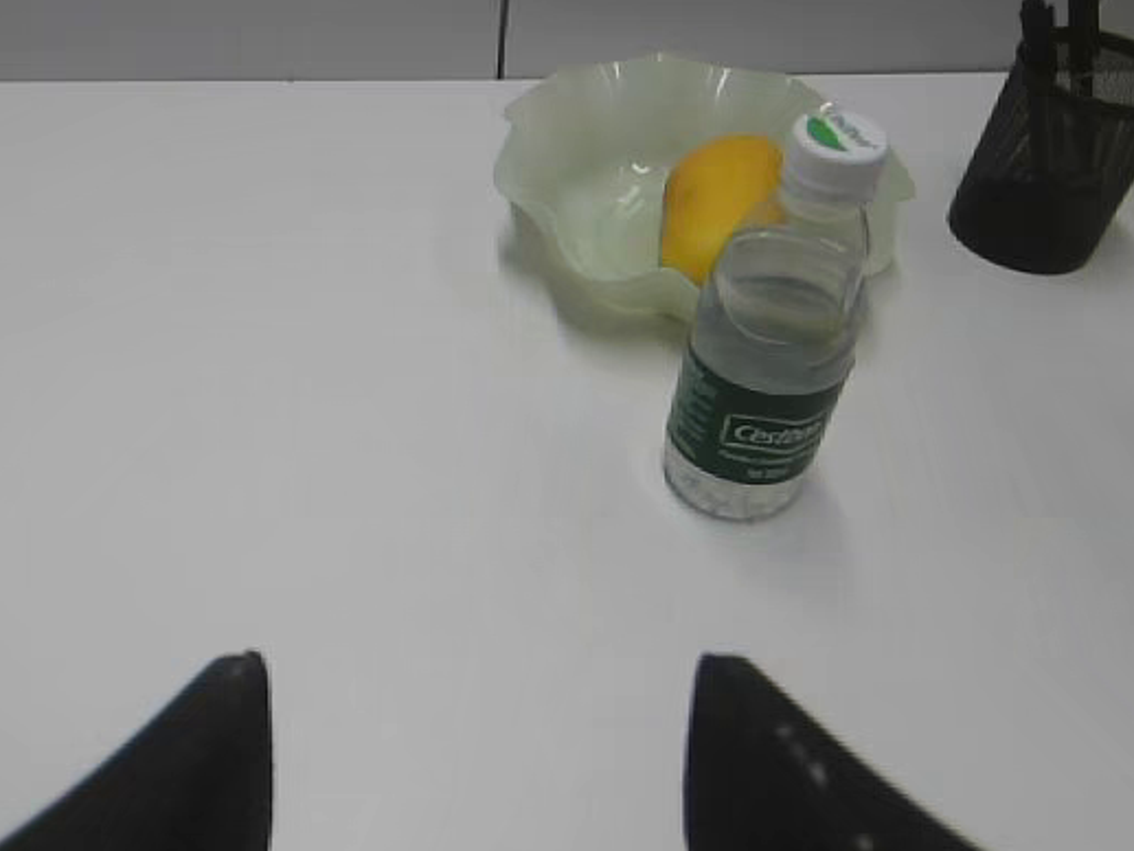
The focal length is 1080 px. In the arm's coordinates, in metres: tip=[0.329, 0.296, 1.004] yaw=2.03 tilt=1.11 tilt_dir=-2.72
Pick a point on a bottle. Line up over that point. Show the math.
Bottle: at (764, 352)
Where the gripper would land: below the image
Offset right in the image: about 0.118 m
Offset up in the image: about 0.233 m
Image right, in the arm's axes = (cos(yaw), sin(yaw)) = (cos(2.03), sin(2.03)) = (-0.443, 0.896)
Image up, in the arm's axes = (-sin(yaw), cos(yaw)) = (-0.896, -0.443)
Move = offset right * image right + offset up * image up = 0.118 * (-0.443, 0.896) + 0.233 * (-0.896, -0.443) = (-0.261, 0.003) m
Goal = tip + move = (0.329, 0.296) + (-0.261, 0.003) = (0.068, 0.299) m
Distance to move = sqrt((-0.261)^2 + 0.003^2) = 0.261 m
Already lined up (within 0.02 m)? 0.261 >= 0.02, so no
